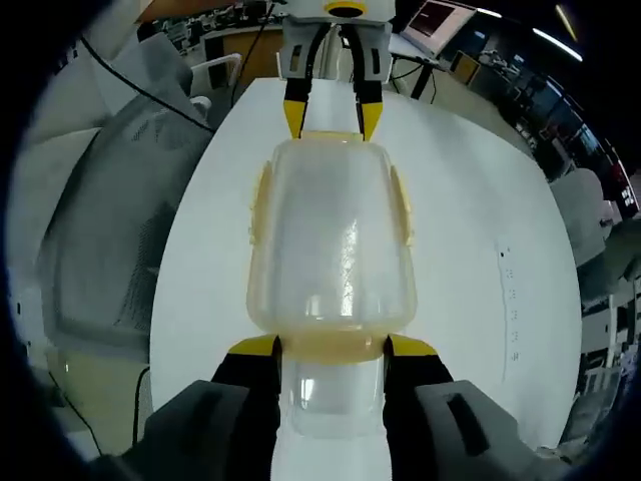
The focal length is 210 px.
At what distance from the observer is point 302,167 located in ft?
0.54

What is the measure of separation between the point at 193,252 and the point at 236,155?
18.2cm

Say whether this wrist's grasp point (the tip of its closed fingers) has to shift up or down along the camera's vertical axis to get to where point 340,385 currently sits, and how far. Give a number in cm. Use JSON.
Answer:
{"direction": "down", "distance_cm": 11.4}

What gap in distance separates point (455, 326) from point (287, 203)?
11.11 inches

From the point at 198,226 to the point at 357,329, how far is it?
0.858ft

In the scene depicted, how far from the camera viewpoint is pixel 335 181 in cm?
16.1

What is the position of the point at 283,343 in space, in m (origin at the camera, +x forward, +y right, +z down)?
(0.116, -0.027, 0.060)

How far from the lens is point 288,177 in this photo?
161 millimetres

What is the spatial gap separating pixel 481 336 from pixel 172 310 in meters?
0.46

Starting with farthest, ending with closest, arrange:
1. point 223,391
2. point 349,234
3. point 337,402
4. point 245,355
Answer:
1. point 337,402
2. point 349,234
3. point 245,355
4. point 223,391

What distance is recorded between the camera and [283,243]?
143 mm

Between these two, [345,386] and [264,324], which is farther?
[345,386]

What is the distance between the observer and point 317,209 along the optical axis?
153mm

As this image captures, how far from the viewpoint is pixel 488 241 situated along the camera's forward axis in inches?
12.71

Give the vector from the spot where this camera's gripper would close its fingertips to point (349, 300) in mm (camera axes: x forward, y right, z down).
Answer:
(3, 2, -19)

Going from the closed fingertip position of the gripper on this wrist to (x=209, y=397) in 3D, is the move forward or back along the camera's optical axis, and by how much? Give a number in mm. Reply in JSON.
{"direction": "back", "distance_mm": 80}

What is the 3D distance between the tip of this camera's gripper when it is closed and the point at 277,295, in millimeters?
49

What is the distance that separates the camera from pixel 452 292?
27.4cm

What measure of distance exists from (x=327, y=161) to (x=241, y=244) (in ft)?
0.54

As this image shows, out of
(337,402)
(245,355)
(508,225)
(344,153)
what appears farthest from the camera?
(508,225)

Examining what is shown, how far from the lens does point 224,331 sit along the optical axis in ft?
0.72

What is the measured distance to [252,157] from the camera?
0.32m

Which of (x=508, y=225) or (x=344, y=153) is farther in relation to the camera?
(x=508, y=225)

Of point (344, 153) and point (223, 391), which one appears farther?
point (344, 153)

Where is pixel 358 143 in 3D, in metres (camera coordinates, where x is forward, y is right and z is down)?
(0.176, 0.027, -0.091)

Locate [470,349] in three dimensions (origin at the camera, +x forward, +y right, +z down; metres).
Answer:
(0.242, 0.218, 0.162)

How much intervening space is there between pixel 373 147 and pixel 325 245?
101mm
